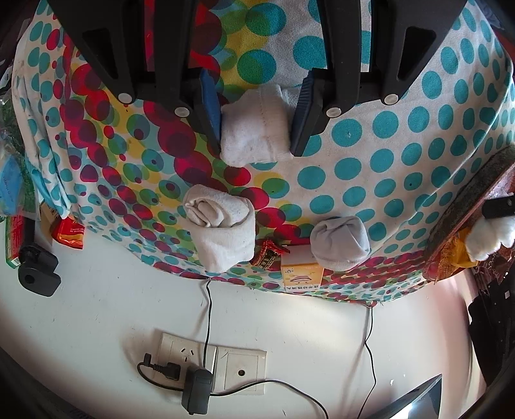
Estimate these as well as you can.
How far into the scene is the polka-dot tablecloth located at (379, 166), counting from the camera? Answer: 14.8 centimeters
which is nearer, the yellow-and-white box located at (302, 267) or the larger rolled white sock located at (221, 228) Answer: the larger rolled white sock
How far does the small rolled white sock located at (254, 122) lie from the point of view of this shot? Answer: 9.5 centimeters
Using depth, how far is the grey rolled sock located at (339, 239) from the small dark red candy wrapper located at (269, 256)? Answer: 8.3 centimeters
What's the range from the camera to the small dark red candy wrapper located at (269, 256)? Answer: 22.1 centimeters
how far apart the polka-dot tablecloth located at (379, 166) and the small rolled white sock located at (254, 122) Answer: 12.1 centimeters
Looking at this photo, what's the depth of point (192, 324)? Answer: 25.3 centimeters
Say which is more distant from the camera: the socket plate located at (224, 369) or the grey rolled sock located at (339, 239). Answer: the socket plate
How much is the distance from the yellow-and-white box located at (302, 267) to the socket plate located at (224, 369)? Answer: 20.2 centimeters
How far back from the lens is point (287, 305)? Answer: 33.6 centimeters
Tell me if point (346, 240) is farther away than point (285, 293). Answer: no
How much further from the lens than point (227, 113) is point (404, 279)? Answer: 21.8 centimeters
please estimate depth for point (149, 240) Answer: 25.2 centimeters
